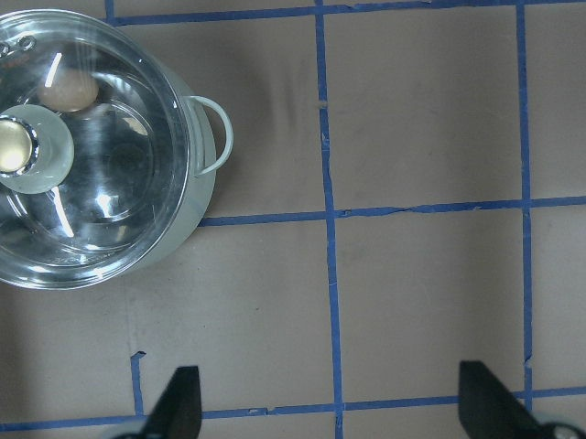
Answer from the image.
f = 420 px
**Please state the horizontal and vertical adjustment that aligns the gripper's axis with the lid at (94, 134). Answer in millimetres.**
left by 228; up by 121

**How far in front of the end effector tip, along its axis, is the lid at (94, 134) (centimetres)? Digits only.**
31

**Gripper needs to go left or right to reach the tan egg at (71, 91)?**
left

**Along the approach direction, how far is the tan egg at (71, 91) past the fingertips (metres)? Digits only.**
0.28

